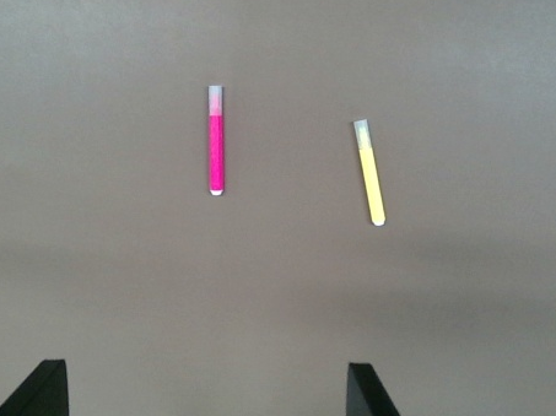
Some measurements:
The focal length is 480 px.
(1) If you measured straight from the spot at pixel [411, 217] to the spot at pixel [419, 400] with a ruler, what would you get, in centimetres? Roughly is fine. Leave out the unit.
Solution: 26
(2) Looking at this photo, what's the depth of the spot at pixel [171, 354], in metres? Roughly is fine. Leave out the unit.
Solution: 0.64
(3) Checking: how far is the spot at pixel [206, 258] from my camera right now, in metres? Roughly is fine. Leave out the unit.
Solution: 0.61
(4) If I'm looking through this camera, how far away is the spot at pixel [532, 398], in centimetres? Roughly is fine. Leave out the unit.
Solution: 66
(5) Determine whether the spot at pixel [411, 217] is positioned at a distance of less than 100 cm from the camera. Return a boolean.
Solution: true
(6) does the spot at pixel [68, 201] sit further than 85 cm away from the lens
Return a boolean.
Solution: false
